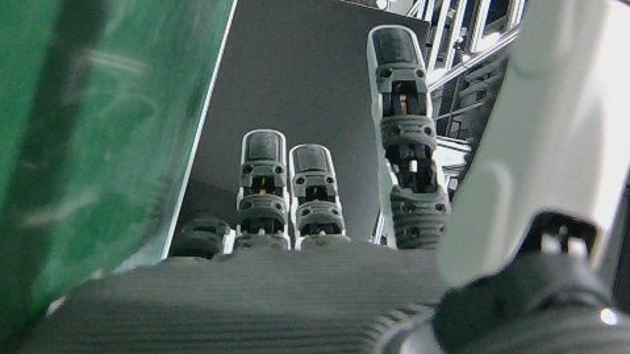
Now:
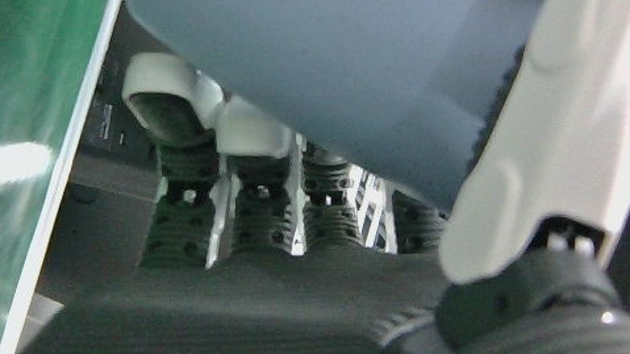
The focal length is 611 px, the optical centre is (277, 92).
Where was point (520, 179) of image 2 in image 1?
on the gripper
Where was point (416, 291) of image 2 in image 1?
on the gripper
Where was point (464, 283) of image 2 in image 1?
on the gripper
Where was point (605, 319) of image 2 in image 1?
on the gripper
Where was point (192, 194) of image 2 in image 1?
hidden
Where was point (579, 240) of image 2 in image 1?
on the gripper
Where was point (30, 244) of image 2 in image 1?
out of view
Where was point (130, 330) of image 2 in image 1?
on the gripper
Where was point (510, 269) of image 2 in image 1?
on the gripper
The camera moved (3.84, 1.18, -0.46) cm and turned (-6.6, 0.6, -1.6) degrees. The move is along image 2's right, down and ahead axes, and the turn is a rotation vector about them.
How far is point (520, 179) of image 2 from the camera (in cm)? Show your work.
In image 1: it moves with the camera, so can't triangulate
Depth by eye ≈ 6.9 cm
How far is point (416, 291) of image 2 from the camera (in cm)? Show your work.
In image 1: it moves with the camera, so can't triangulate
Depth by eye ≈ 8.7 cm
